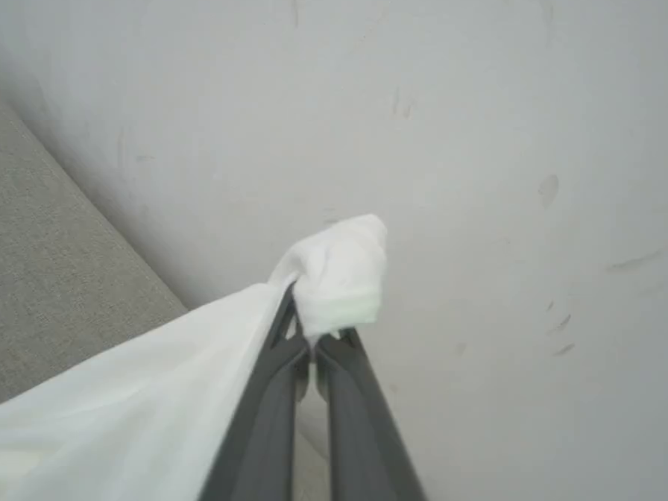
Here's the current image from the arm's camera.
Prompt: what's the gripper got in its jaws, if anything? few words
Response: a piece of white cloth

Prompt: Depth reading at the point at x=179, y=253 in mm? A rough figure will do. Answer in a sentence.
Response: From the lens, the point at x=179, y=253 is about 409 millimetres away.

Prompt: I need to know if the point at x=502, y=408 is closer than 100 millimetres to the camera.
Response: No.

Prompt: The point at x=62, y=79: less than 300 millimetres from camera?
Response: No.

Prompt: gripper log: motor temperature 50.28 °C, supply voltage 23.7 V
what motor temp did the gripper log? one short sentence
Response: The gripper's motor temperature was logged as 50.28 °C.

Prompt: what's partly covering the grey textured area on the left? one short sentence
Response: A white cloth is hanging in front of part of the grey textured area.

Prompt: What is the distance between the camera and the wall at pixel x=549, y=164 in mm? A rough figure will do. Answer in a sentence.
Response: The range from the camera to the wall at pixel x=549, y=164 is 196 millimetres.

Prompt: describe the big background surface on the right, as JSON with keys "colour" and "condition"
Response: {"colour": "pale grey-white", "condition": "scuffed and marked"}

